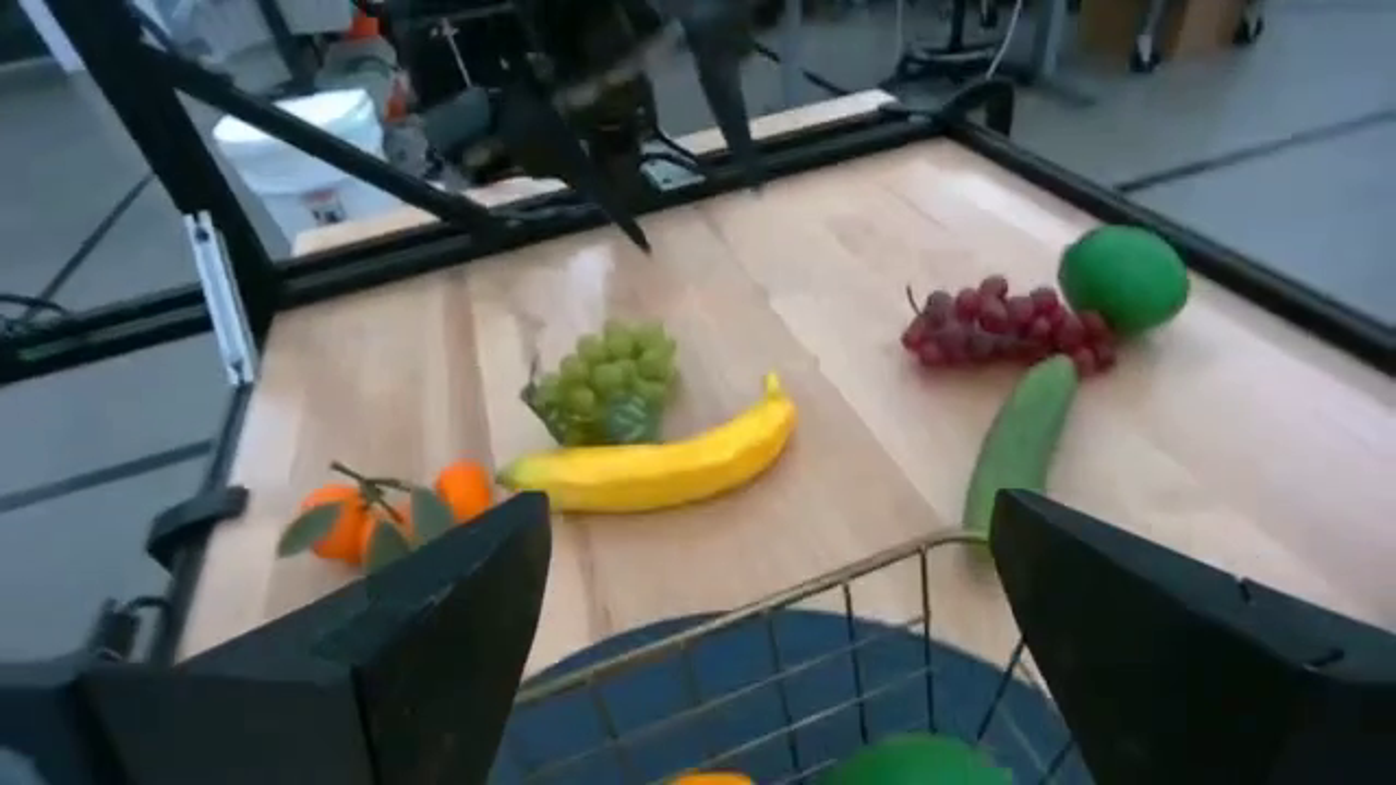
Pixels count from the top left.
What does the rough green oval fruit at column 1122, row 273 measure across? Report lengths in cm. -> 7.7 cm
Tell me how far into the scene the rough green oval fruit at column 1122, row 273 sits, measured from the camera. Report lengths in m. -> 0.454 m
